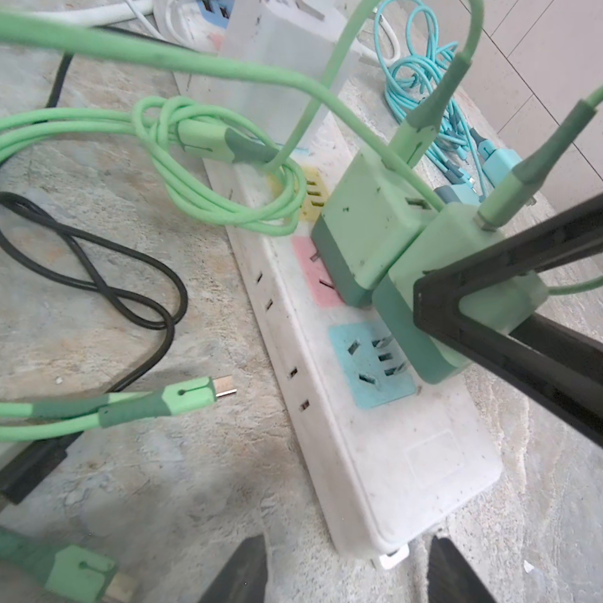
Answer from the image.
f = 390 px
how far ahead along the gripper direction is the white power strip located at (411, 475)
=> 0.042 m.
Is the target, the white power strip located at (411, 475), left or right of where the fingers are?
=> Right.
